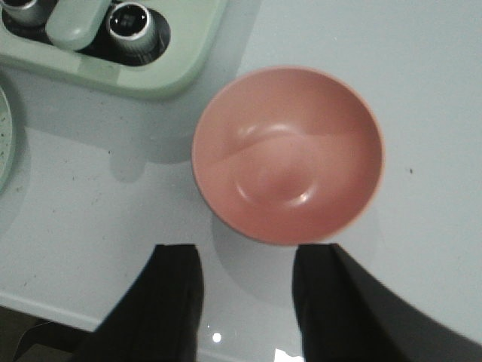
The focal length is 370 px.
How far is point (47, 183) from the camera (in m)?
0.311
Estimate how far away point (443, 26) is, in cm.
33.7
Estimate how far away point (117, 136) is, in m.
0.320
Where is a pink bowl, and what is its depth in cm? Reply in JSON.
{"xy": [288, 146], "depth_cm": 30.1}
